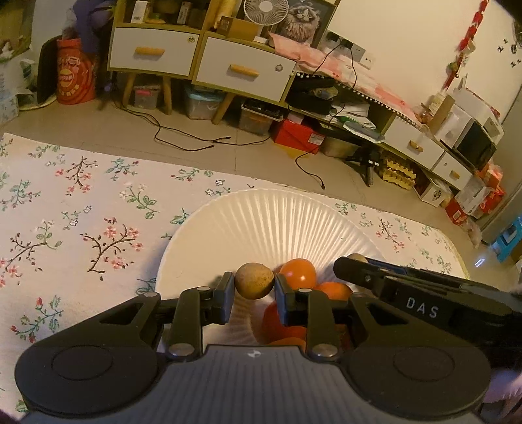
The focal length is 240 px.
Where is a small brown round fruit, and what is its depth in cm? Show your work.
Pixel: (254, 280)
Edges: (253, 300), (255, 262)
Size in the image = √((255 - 253)² + (300 - 262)²) = 38 px
Actual size ≈ 2.3 cm
Distance from the camera = focal length · actual size / size in the image = 240 · 2.3 / 38 = 14.5 cm
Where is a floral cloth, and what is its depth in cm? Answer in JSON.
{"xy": [81, 208], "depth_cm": 18.3}
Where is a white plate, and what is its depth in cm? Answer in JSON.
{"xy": [228, 228], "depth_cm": 18.6}
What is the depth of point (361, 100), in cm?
95.9
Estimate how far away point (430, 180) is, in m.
1.218
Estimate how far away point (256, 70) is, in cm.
81.4
